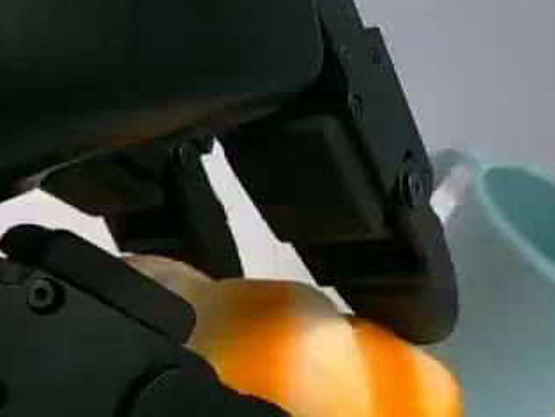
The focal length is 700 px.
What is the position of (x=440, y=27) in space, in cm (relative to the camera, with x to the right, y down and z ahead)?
(10.8, -12.0, 46.3)

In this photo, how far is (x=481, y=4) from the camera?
441 millimetres

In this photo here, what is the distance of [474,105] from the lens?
460mm

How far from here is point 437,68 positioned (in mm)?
472

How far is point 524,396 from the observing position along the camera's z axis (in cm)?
22.1

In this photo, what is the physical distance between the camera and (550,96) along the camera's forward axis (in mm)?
424

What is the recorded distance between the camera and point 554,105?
16.68 inches

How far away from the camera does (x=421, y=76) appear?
0.481 metres

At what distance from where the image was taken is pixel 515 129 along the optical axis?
0.445 metres

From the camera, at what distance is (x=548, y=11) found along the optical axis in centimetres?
41.4
